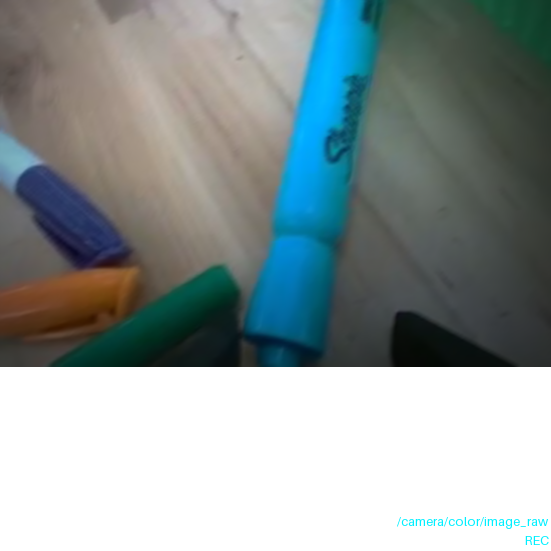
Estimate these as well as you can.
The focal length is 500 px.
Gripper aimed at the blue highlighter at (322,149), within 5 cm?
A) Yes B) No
A
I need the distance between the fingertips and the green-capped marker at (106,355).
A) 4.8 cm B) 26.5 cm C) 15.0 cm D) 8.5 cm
A
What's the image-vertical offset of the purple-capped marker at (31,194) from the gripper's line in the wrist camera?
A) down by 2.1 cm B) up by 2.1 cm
B
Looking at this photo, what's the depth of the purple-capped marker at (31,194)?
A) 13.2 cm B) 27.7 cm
A
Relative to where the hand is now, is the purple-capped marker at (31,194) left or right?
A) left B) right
A
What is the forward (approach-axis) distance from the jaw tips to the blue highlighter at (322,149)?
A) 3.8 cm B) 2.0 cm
B
